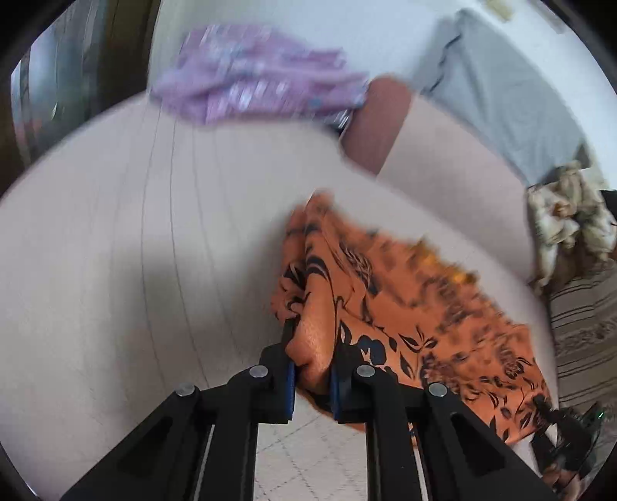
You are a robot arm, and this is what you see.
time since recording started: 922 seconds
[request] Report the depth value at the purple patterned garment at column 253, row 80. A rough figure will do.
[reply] 34 cm
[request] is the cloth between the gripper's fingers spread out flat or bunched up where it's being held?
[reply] bunched up
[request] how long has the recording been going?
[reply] 922 seconds
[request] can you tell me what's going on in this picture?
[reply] a black two-fingered gripper is pinching an orange cloth with a dark floral pattern on a pale surface, with other fabrics and a cushion-like object around it.
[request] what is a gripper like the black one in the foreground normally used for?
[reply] it's used for grabbing and holding things.
